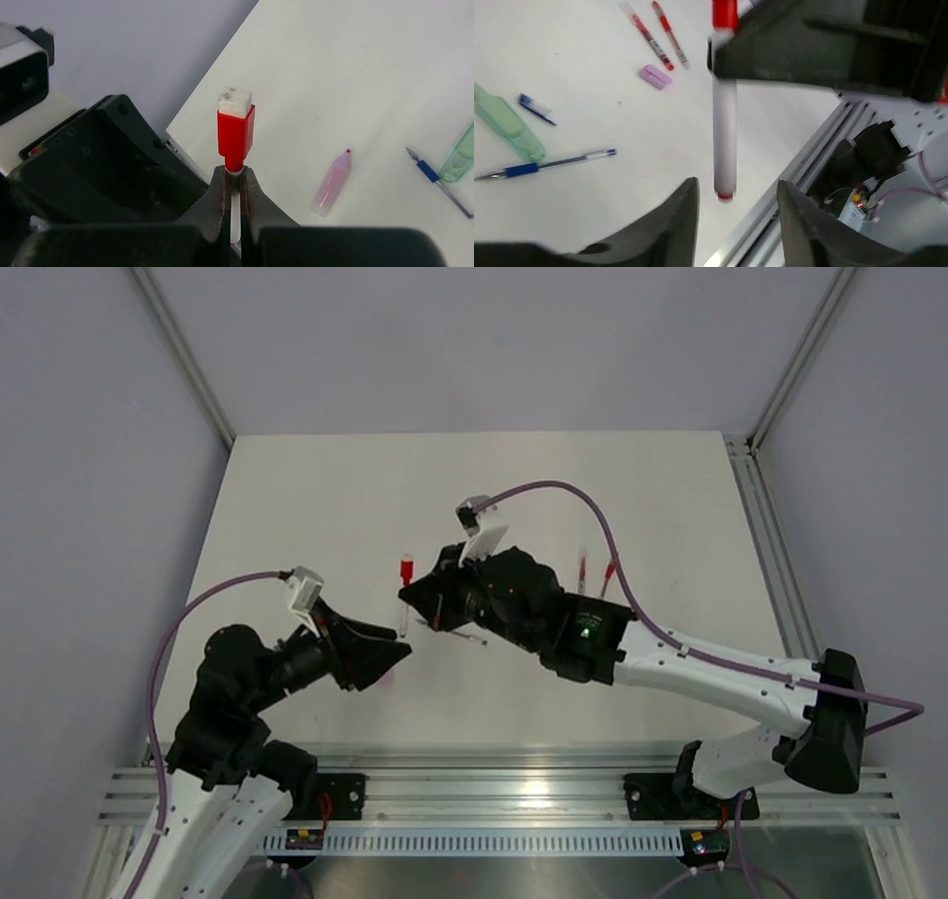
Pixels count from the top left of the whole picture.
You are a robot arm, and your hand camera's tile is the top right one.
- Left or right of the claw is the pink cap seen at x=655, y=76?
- For alignment with the pink cap seen at x=655, y=76, the direction of travel is left.
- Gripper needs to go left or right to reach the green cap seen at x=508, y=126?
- For alignment with the green cap seen at x=508, y=126, the direction of travel is left.
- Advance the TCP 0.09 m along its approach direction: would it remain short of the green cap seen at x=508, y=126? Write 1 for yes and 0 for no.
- 1
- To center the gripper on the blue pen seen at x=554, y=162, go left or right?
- Measured against the claw, the blue pen seen at x=554, y=162 lies left.
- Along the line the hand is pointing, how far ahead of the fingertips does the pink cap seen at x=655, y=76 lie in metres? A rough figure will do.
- In the pointing direction, the distance still to close between the jaws and the pink cap seen at x=655, y=76 is 0.31 m.
